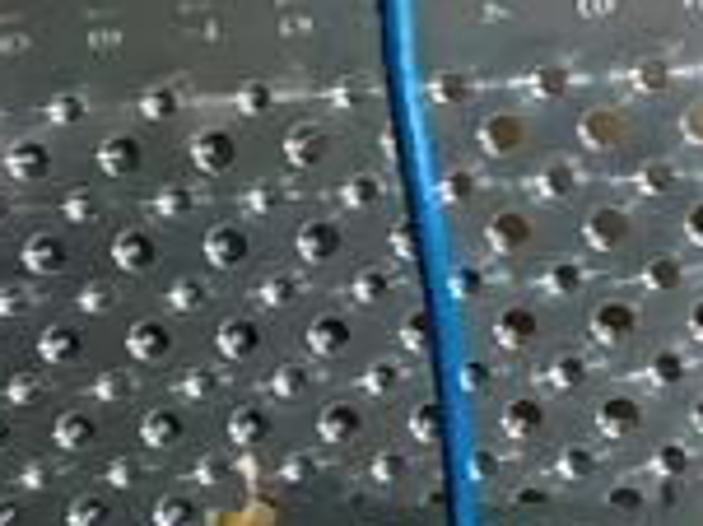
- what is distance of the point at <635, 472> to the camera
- 0.289 m
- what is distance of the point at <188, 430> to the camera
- 0.309 m
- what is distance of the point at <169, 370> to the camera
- 0.307 m
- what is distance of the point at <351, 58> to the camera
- 0.284 m
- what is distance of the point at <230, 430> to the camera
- 0.307 m
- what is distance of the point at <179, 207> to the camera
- 0.300 m
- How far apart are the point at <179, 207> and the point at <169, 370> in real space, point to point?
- 0.036 m
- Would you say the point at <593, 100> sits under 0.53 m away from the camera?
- yes
